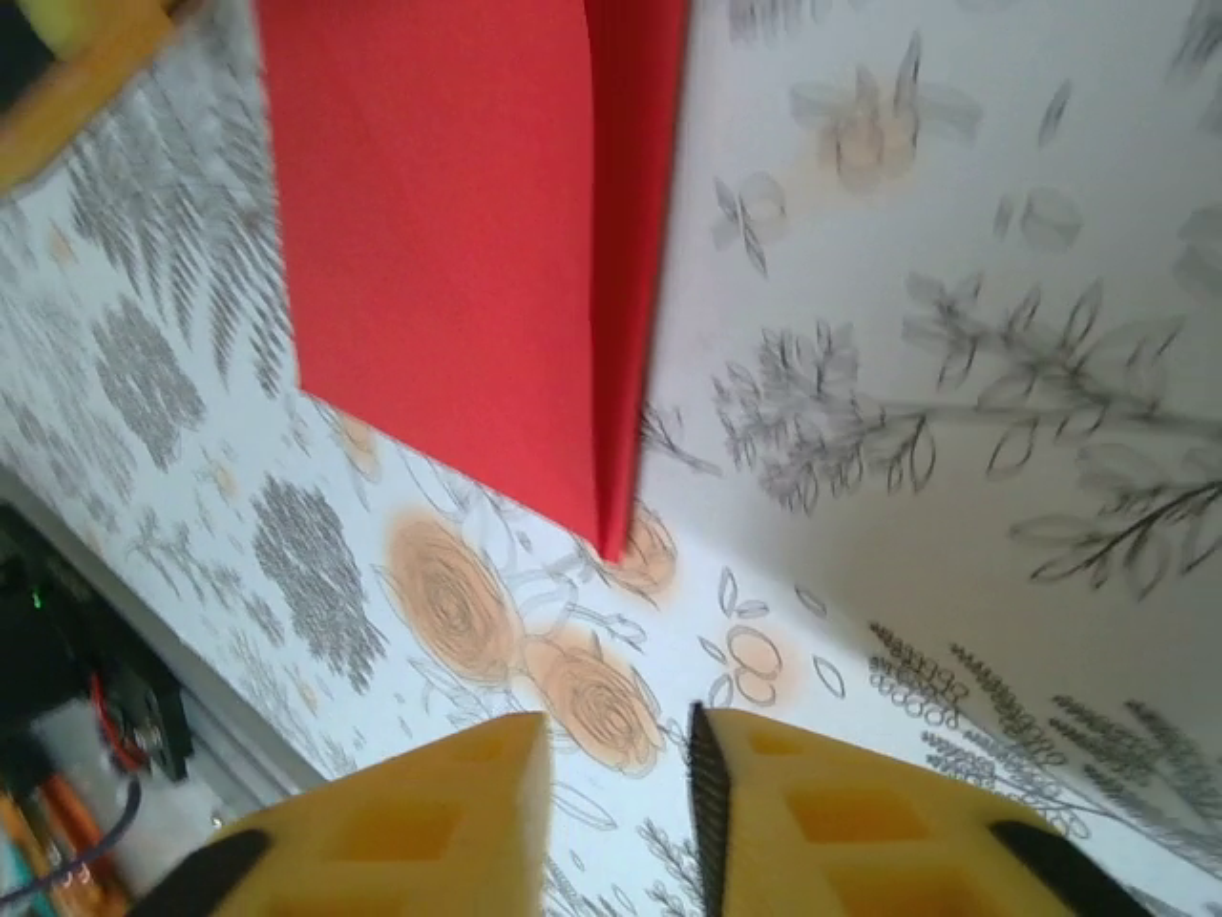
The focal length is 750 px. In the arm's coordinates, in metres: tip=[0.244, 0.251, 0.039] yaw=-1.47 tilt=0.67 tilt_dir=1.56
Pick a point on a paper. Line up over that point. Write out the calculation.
Paper: pixel (461, 251)
Going straight down, the gripper lands at: (737, 635)
Gap right in the picture: about -0.051 m
Gap up in the picture: about 0.054 m
Picture right, in the arm's axes = (cos(yaw), sin(yaw)) = (cos(-1.47), sin(-1.47)) = (0.101, -0.995)
Picture up, in the arm's axes = (-sin(yaw), cos(yaw)) = (0.995, 0.101)
Move = gap right * picture right + gap up * picture up = -0.051 * (0.101, -0.995) + 0.054 * (0.995, 0.101) = (0.049, 0.056) m
Goal = tip + move = (0.244, 0.251) + (0.049, 0.056) = (0.293, 0.307) m
Length of the move = sqrt(0.049^2 + 0.056^2) = 0.074 m
Lined up to begin with (within 0.02 m)? 0.074 >= 0.02, so no
